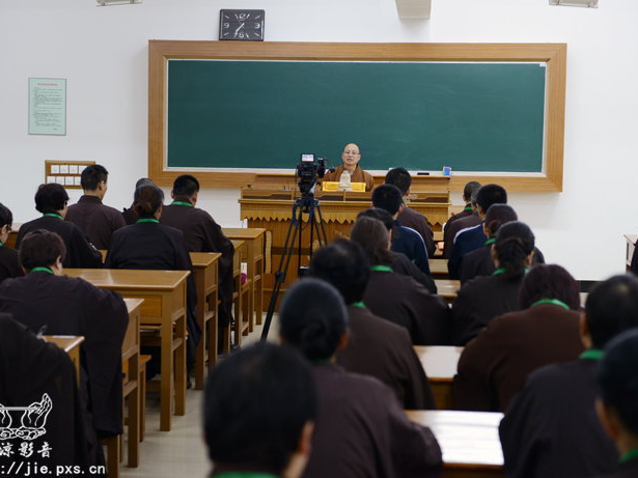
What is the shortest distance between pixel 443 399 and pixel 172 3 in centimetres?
638

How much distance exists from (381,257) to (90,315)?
115 centimetres

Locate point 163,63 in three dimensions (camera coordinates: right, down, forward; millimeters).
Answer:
(-1673, -1885, 7519)

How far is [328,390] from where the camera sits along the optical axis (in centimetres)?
137

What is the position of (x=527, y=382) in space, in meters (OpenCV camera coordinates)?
(0.46, 0.32, 1.55)

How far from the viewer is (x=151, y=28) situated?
7594mm

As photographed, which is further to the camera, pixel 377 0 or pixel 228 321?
pixel 377 0

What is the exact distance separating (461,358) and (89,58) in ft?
21.9

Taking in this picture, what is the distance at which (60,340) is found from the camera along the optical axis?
2338 mm

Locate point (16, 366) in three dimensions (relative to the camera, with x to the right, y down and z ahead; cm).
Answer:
(-93, 39, 215)

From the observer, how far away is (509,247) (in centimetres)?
269

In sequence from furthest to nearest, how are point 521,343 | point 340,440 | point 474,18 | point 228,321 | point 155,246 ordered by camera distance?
point 474,18 > point 228,321 > point 155,246 > point 521,343 > point 340,440

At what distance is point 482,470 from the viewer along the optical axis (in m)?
1.69

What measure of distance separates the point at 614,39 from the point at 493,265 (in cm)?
488

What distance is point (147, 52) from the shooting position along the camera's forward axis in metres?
7.62

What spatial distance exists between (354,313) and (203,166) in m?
5.97

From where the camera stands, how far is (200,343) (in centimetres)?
412

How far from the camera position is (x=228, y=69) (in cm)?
756

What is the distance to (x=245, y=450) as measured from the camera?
834 mm

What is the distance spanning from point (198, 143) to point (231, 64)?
36.4 inches

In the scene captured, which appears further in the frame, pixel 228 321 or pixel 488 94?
pixel 488 94

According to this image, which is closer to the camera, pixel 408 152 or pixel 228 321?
pixel 228 321

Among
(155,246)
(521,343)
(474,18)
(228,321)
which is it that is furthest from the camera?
(474,18)
